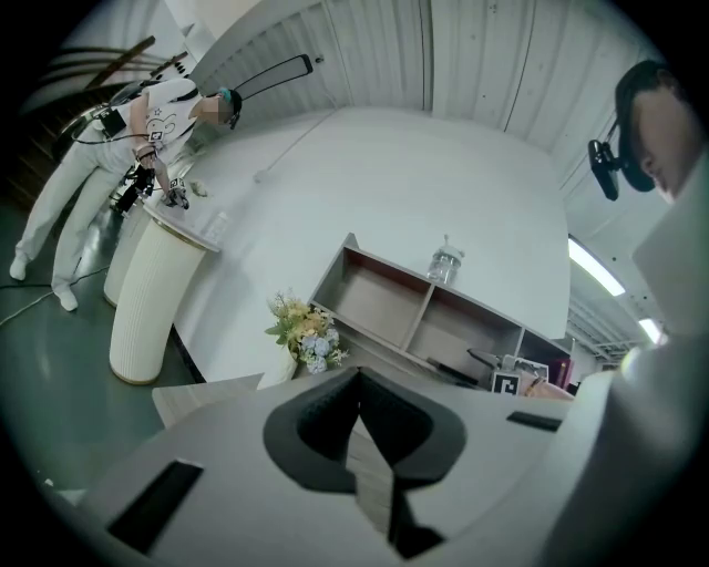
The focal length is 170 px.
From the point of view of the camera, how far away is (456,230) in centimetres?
60.7

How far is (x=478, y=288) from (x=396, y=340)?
0.354 meters

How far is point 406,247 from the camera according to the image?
2.067ft

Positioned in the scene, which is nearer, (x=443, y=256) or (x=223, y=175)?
(x=443, y=256)

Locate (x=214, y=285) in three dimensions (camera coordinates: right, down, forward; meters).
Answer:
(-0.809, 0.002, 0.792)

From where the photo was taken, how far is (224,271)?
80.4 cm

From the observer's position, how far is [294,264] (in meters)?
0.713

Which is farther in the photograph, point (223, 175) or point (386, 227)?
point (223, 175)

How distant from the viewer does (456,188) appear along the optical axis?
0.669m

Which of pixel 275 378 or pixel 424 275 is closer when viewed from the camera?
pixel 275 378

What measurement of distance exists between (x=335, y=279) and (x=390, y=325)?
246mm

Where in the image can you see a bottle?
(443, 264)

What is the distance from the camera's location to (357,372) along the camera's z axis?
0.100m

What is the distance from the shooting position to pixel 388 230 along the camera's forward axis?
2.190 feet

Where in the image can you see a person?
[122,144]

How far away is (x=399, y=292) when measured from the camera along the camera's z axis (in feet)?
1.899

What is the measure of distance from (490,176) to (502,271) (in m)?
0.569

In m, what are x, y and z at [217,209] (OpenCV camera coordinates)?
(-1.100, -0.599, 1.045)

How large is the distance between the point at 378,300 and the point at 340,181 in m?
0.683
